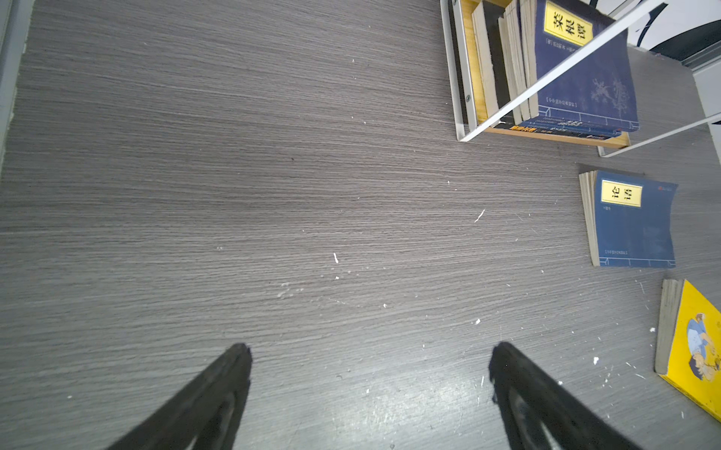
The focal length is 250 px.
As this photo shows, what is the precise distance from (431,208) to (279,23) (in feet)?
0.83

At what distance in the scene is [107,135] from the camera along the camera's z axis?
0.20 meters

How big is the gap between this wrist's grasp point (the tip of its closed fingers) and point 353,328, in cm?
15.5

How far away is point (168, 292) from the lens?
199 mm

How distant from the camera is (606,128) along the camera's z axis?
0.33 meters

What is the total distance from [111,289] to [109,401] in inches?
2.85

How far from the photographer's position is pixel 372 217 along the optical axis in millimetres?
266

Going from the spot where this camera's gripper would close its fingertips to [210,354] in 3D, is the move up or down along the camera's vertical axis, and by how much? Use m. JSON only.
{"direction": "down", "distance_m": 0.053}

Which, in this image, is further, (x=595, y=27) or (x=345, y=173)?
(x=595, y=27)

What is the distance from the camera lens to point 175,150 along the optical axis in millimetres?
218

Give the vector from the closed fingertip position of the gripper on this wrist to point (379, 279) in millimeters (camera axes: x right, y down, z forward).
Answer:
(11, 10, 162)

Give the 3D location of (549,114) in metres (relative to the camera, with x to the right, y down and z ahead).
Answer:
(0.192, -0.100, 0.268)

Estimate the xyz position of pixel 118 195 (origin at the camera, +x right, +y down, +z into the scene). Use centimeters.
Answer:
(-20.0, -1.5, 20.0)

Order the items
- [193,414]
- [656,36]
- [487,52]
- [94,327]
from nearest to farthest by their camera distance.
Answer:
[193,414] → [94,327] → [487,52] → [656,36]

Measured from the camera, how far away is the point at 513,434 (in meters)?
0.08

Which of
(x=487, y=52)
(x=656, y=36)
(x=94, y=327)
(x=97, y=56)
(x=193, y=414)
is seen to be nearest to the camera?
(x=193, y=414)

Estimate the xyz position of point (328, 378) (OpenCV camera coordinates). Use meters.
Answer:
(-0.037, 0.137, 0.226)

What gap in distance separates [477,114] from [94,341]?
394 mm

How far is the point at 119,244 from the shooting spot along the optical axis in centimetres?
19.5

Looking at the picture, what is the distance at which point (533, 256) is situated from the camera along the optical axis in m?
0.33

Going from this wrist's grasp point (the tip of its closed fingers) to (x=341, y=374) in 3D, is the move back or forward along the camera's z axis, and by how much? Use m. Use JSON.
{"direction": "forward", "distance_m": 0.136}

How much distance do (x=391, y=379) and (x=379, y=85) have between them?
29.9 cm

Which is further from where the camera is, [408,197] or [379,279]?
[408,197]

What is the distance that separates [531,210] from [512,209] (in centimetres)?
3.4

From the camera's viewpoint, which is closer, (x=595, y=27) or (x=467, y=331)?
(x=467, y=331)

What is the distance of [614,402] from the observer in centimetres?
32.9

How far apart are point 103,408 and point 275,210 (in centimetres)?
17.5
